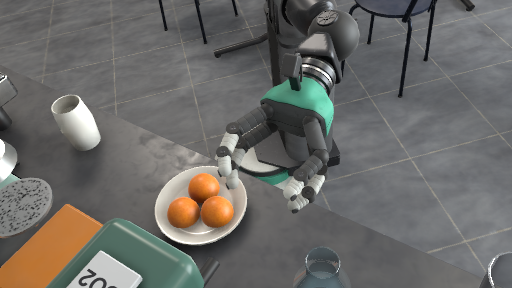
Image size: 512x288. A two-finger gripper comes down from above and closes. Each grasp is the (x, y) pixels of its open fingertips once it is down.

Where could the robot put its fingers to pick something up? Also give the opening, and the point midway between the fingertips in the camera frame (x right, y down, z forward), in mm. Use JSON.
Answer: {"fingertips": [[51, 126], [92, 106]], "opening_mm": 88, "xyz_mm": [-381, -58, 892]}

